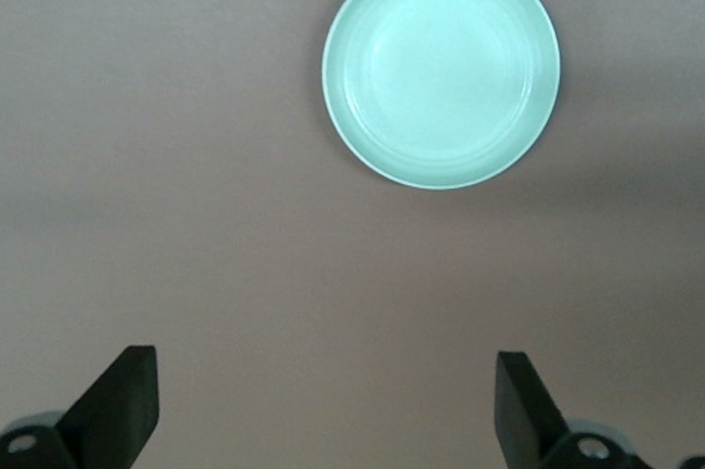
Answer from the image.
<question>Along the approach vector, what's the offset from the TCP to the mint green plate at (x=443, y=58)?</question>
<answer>35.2 cm</answer>
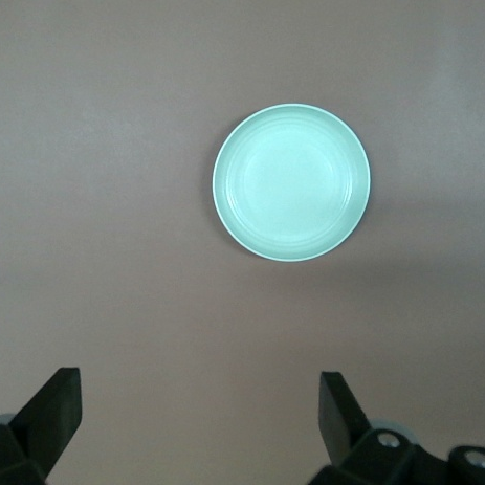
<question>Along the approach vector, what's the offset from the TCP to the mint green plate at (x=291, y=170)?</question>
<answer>38.1 cm</answer>
